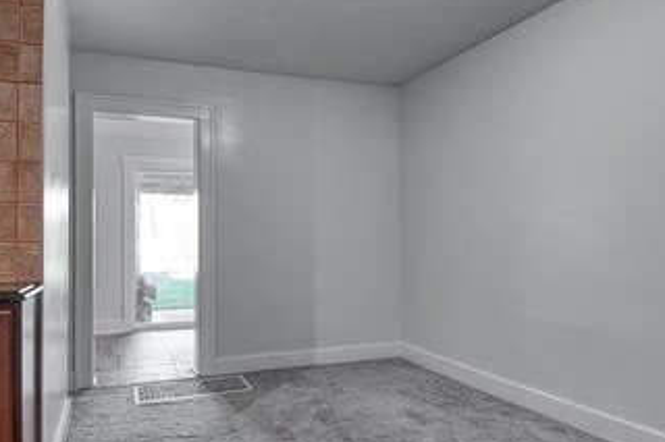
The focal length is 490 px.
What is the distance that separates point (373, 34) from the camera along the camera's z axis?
3374mm

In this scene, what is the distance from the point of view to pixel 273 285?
153 inches

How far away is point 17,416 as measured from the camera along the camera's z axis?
54.4 inches

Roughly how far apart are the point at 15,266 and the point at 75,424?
1.38m

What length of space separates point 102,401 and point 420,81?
345cm

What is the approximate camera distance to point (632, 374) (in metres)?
2.65

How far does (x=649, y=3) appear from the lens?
262 cm

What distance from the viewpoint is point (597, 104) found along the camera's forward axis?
2.85 m

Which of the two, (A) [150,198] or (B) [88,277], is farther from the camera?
(A) [150,198]

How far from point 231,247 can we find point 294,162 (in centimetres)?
89

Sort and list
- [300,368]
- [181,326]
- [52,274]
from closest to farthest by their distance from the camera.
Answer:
[52,274], [300,368], [181,326]

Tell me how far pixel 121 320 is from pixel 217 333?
237cm

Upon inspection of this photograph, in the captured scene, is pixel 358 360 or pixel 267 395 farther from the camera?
pixel 358 360

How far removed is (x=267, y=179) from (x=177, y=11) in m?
1.45

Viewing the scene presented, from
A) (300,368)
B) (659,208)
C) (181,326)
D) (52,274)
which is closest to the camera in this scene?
(52,274)

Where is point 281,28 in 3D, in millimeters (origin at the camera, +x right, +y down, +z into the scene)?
(-359, -1248, 3187)

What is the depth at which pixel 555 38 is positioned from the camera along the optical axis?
10.1 ft

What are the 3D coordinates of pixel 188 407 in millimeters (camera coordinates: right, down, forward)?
(-924, 1179, 2915)

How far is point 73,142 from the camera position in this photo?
10.6 ft

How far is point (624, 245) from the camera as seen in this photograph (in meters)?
2.70

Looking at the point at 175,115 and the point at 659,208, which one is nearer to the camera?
the point at 659,208

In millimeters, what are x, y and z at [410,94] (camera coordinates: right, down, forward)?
(621, -1076, 4346)

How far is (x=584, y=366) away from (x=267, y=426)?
179 cm
